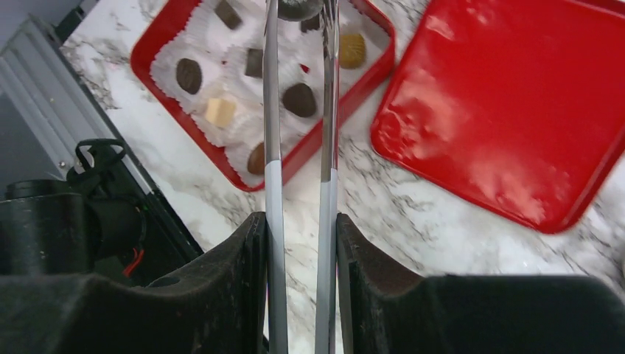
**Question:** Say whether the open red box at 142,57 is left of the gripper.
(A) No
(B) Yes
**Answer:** (B)

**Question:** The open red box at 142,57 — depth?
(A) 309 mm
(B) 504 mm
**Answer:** (A)

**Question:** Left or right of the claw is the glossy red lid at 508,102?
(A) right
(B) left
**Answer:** (A)

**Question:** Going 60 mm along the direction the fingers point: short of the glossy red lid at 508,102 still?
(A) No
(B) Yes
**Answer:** (B)

